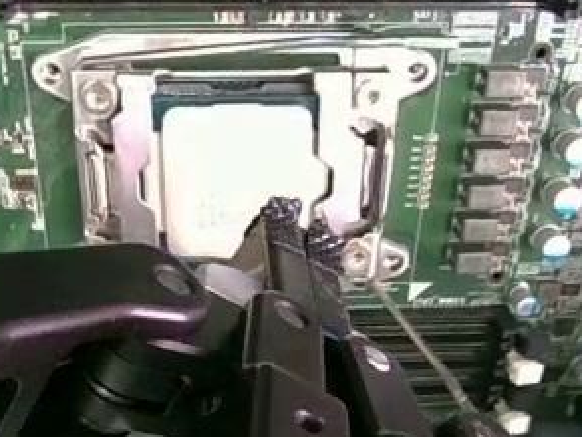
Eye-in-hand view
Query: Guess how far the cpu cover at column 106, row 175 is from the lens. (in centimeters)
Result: Close to 20.9 cm.
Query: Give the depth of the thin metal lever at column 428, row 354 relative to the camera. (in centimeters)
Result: The depth is 24.5 cm.
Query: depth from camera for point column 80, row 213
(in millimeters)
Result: 219 mm from the camera.
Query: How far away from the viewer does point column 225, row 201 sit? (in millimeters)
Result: About 213 mm.
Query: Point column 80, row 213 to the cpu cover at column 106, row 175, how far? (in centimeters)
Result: ~1.7 cm
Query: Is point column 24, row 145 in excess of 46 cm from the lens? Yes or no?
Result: no
